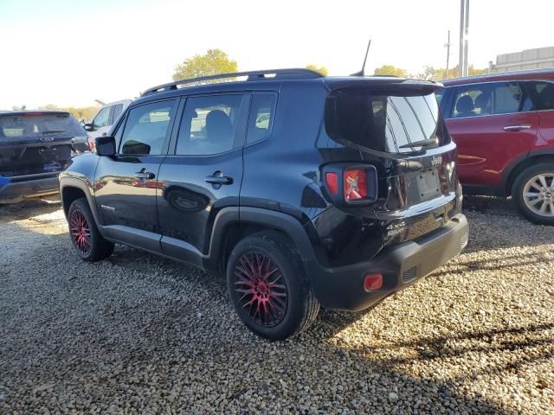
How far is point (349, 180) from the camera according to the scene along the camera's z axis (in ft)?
8.32

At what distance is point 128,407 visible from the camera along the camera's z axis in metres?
2.48

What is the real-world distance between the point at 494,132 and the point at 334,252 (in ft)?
12.7

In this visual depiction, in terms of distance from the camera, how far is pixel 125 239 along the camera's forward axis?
4211 mm

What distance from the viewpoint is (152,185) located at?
371 cm

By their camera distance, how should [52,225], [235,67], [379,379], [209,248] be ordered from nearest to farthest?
[379,379] → [209,248] → [52,225] → [235,67]

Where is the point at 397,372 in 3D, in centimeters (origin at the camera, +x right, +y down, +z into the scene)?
(71, 97, 264)

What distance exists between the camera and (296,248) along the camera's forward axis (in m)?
2.83

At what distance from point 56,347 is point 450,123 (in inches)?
200

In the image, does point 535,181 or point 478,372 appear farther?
point 535,181

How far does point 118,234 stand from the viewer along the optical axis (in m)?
4.29

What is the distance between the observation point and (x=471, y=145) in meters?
5.68

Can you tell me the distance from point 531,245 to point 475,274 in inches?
45.2

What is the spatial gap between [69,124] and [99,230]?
13.4 ft

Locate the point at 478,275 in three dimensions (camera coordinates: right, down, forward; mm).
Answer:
(1757, 593, 3941)

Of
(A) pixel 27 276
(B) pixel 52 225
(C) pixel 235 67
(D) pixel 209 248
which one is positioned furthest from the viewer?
(C) pixel 235 67

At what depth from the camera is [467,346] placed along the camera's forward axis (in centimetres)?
287

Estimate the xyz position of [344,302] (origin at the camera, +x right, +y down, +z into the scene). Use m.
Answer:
(0.40, 0.56, 2.66)

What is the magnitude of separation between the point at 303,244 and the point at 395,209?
58 cm

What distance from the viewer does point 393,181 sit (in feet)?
8.77

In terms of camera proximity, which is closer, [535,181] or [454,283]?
[454,283]

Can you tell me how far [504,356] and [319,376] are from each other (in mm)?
1132

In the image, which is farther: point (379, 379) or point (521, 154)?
point (521, 154)
